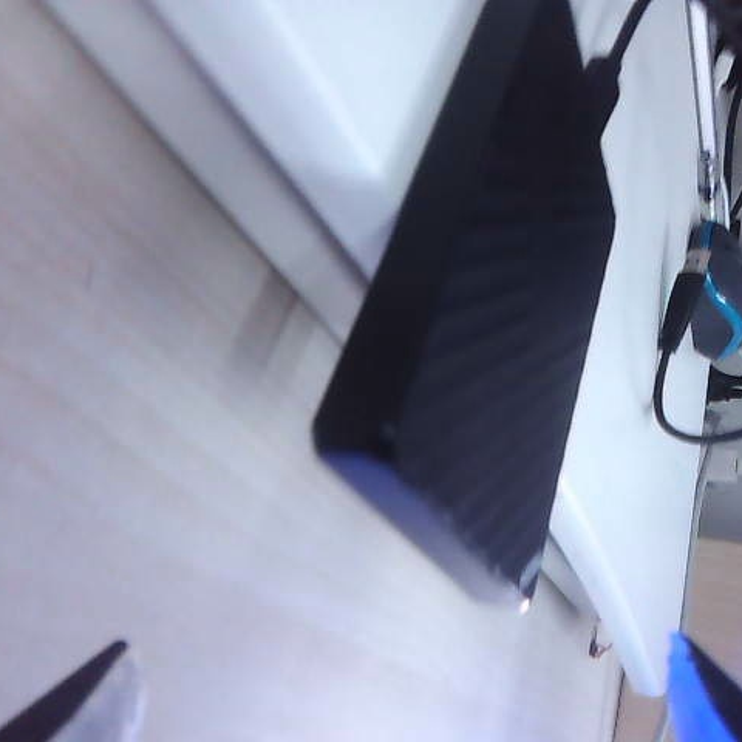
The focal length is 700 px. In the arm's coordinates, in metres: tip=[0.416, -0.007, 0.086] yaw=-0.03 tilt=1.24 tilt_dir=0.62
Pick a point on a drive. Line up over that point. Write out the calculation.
Drive: at (484, 331)
Where the gripper would land: (32, 597)
Gap right in the picture: about 0.027 m
Gap up in the picture: about 0.048 m
Picture right, in the arm's axes = (cos(yaw), sin(yaw)) = (cos(-0.03), sin(-0.03)) = (1.000, -0.030)
Picture up, in the arm's axes = (-sin(yaw), cos(yaw)) = (0.030, 1.000)
Move = gap right * picture right + gap up * picture up = 0.027 * (1.000, -0.030) + 0.048 * (0.030, 1.000) = (0.028, 0.047) m
Target = tip + move = (0.416, -0.007) + (0.028, 0.047) = (0.444, 0.040) m
Distance to move = sqrt(0.028^2 + 0.047^2) = 0.055 m
Already lined up (within 0.02 m)? 0.055 >= 0.02, so no
